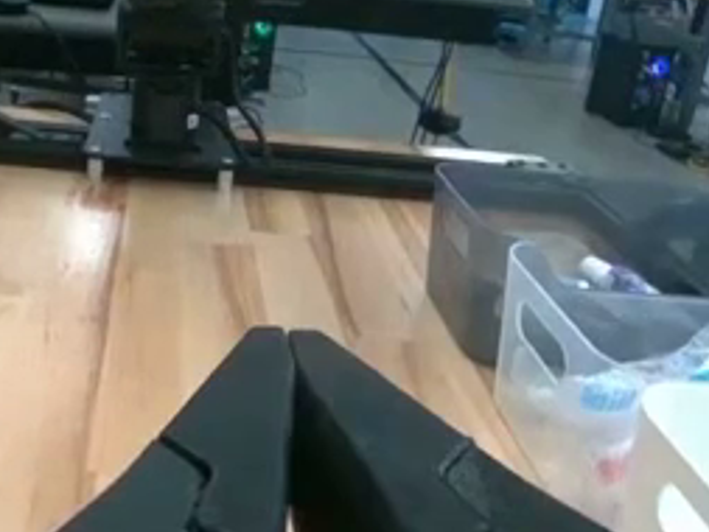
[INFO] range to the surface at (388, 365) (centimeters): 51.4
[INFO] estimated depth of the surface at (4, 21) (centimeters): 96.1
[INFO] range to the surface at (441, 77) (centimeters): 137.0
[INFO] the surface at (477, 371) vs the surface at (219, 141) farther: surface at (219, 141)
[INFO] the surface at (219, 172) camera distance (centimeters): 73.7
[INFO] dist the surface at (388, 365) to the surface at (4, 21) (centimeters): 69.1
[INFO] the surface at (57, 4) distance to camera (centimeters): 105.4
